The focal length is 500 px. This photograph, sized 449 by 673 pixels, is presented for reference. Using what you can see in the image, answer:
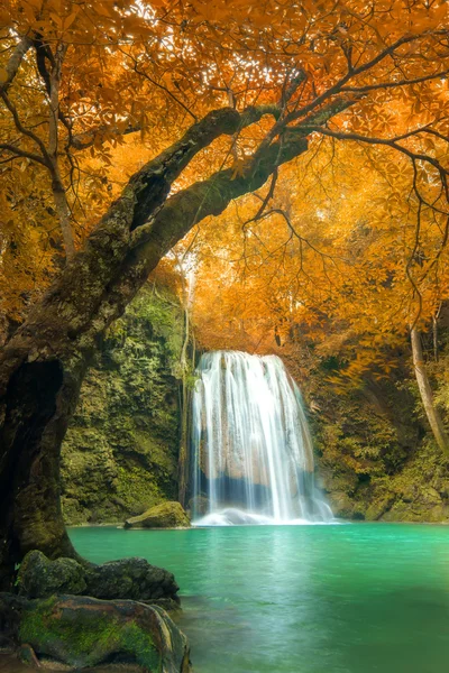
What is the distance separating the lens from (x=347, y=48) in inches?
157

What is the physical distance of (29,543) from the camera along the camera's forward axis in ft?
11.1

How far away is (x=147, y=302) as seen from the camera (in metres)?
16.3

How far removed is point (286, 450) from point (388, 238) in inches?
444

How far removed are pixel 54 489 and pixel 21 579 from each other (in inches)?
25.2

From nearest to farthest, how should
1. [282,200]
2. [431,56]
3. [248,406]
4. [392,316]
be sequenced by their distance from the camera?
[431,56]
[392,316]
[248,406]
[282,200]

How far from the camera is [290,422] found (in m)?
16.4

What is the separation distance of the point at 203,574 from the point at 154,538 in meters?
3.84

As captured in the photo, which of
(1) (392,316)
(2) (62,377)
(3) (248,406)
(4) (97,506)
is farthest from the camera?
(3) (248,406)

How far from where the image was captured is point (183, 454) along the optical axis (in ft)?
47.1

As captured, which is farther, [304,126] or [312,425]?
[312,425]

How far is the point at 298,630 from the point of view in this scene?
345 cm

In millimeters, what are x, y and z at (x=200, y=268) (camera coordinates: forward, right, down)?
(17844, -865, -2434)

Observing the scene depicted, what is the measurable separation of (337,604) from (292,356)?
14582 millimetres

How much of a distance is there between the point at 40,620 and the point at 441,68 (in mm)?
5371

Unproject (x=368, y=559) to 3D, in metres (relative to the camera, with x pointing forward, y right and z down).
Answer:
(6.99, 2.02, 3.13)

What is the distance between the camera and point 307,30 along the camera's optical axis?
3057 millimetres

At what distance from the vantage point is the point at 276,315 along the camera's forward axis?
777cm

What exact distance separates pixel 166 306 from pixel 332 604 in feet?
43.0

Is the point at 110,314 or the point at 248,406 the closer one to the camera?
the point at 110,314

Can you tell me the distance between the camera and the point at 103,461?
540 inches

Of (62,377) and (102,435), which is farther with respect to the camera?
(102,435)

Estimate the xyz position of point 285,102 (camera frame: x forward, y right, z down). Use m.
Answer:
(4.71, 0.58, -2.21)
